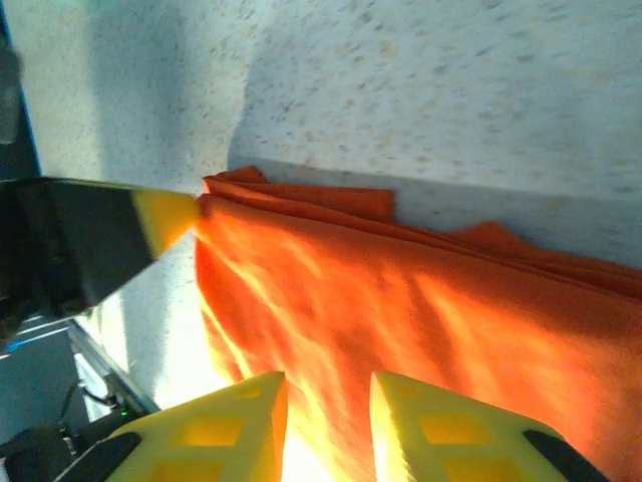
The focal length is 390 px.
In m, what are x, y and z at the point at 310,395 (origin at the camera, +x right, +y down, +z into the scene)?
(-0.005, 0.068, 0.177)

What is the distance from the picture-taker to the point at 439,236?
142mm

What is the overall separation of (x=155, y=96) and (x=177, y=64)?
0.134ft

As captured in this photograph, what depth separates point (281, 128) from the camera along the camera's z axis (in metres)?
0.200

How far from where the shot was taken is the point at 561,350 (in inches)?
3.94

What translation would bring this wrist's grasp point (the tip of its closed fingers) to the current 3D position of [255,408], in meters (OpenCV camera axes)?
(-0.014, -0.005, -0.021)

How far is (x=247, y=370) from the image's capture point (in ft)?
0.709

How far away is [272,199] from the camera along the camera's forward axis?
0.194 meters

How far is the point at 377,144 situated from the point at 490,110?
47mm

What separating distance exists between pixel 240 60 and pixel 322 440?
0.196 meters

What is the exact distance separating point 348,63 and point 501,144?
7.3 centimetres

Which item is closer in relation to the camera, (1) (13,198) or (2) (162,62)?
(1) (13,198)

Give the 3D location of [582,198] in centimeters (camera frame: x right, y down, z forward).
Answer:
(7.8, -1.4, 11.6)

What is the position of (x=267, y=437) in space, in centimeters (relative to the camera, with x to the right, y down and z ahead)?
(-0.9, 3.2, 6.5)

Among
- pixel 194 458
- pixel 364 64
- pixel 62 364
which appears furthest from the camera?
pixel 62 364

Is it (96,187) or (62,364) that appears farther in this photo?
(62,364)

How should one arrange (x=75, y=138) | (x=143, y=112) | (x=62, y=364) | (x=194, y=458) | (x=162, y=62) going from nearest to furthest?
(x=194, y=458)
(x=162, y=62)
(x=143, y=112)
(x=75, y=138)
(x=62, y=364)

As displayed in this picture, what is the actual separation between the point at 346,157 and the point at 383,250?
57 mm

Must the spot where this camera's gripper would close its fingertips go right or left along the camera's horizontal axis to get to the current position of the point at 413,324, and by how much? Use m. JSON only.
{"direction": "right", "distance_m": 0.029}

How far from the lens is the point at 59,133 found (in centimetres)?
47.8

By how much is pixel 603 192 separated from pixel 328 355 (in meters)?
0.111

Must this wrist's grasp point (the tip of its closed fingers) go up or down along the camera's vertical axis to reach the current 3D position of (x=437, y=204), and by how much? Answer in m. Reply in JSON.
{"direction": "up", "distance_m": 0.050}

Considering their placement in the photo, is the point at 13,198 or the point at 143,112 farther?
the point at 143,112

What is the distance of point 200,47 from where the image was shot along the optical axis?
23.4 centimetres

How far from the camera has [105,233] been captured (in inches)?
7.04

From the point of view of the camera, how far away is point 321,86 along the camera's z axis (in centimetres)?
17.6

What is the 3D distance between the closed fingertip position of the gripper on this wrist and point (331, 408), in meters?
0.082
